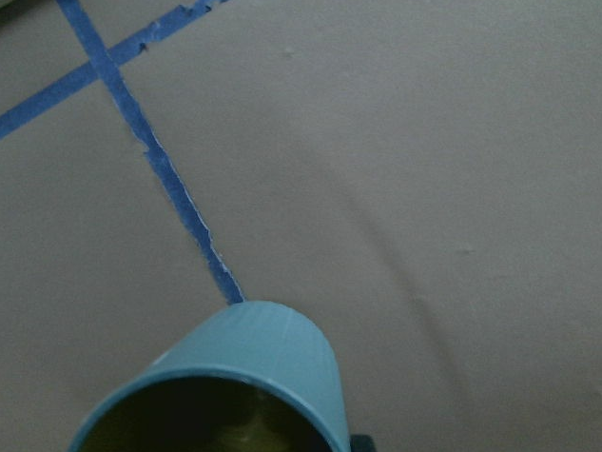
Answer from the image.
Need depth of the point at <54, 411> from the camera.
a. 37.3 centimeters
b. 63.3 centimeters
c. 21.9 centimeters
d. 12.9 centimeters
c
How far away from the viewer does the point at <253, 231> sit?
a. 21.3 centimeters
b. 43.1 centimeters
a
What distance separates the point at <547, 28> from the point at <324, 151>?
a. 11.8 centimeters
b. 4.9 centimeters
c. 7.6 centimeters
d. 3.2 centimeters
a
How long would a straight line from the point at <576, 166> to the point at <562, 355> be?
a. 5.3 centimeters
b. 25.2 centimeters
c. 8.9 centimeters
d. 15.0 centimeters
c
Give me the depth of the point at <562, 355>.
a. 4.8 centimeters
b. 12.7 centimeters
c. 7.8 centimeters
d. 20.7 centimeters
d
